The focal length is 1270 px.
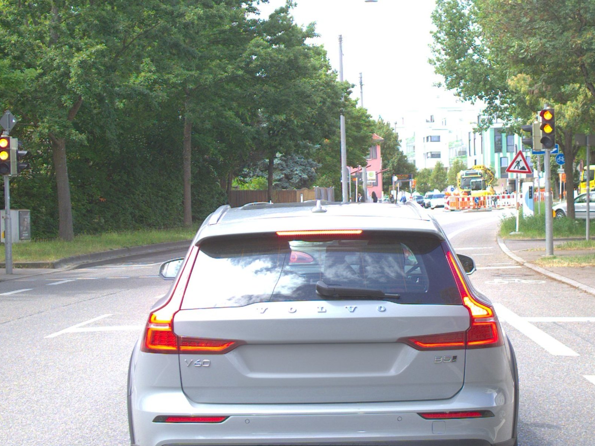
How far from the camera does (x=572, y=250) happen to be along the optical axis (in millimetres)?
30823

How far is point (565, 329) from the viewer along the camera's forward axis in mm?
14505

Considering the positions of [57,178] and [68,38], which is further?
[57,178]

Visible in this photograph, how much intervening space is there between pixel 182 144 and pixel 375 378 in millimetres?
53070

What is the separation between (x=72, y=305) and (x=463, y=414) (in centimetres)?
1574

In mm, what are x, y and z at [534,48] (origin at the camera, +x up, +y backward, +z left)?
(3155, -23175, -4315)

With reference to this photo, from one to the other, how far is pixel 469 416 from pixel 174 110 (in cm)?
4703

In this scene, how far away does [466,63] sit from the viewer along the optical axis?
39961mm

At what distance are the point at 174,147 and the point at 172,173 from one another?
114 cm

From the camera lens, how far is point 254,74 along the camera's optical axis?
46.6 meters

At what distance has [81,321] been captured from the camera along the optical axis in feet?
56.6

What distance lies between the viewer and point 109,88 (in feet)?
133

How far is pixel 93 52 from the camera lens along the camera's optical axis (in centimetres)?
3568

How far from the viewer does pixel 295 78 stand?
49.0 metres

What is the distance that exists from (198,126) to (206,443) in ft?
145

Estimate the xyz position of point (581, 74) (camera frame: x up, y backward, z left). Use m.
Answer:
(3.13, -27.12, -6.04)

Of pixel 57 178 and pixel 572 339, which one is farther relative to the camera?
pixel 57 178

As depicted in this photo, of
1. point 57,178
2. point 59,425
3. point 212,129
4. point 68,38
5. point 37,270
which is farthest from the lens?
point 212,129

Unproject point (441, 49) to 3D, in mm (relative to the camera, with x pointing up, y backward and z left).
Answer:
(5780, -42631, -4811)

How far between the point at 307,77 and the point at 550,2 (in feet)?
87.1

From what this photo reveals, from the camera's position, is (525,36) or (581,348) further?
(525,36)

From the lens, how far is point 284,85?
1985 inches

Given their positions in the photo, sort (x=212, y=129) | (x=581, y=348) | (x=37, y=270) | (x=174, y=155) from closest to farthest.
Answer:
(x=581, y=348), (x=37, y=270), (x=212, y=129), (x=174, y=155)
